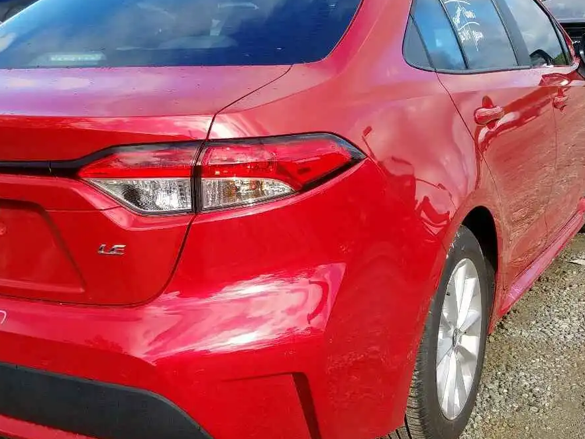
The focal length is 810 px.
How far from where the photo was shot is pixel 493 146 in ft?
8.78

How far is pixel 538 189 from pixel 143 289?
1.95m

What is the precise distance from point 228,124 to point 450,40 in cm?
125

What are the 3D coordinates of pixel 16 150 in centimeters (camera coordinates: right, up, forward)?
(-63, 16, 181)

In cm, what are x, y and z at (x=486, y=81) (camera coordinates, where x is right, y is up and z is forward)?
(63, 45, 280)

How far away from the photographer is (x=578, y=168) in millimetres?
4022

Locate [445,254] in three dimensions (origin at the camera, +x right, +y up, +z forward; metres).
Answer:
(0.41, -0.10, 2.24)

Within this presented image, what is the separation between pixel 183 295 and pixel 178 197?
219 mm

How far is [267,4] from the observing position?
243 centimetres

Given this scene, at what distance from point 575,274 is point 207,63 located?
3.01 meters

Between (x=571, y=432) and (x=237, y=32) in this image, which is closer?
(x=237, y=32)

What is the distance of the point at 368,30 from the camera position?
2291 millimetres

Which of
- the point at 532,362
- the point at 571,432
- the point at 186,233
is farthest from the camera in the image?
the point at 532,362

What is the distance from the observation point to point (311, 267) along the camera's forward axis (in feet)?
6.01

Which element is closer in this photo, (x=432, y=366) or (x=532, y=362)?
(x=432, y=366)

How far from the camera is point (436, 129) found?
2.30m

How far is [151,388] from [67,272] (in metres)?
0.33

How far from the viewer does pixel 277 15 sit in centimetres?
236

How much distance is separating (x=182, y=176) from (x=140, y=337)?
37 centimetres

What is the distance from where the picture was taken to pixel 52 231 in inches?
71.8

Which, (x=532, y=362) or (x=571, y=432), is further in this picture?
(x=532, y=362)

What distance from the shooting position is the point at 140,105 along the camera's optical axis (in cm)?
181

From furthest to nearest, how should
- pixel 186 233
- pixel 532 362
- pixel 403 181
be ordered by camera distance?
pixel 532 362, pixel 403 181, pixel 186 233
